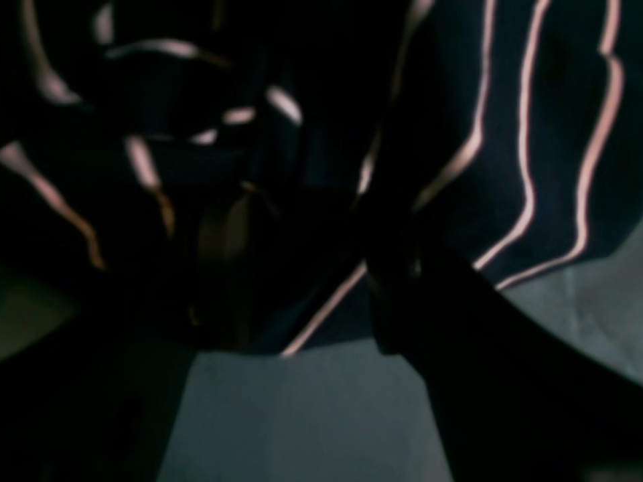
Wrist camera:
estimated depth of the spot at pixel (379,434) ... 13.6 cm
farther from viewpoint the spot at pixel (633,327) vs the spot at pixel (254,454) ... The spot at pixel (633,327)
which nearer the spot at pixel (209,402) or the spot at pixel (576,313) ... The spot at pixel (209,402)
measured distance the spot at pixel (209,402) to the spot at pixel (633,327) ... 17.3 cm
distance from camera to the spot at pixel (537,285) ... 15.4 cm
distance between the spot at pixel (537,285) and the spot at pixel (379,434) ... 8.8 cm
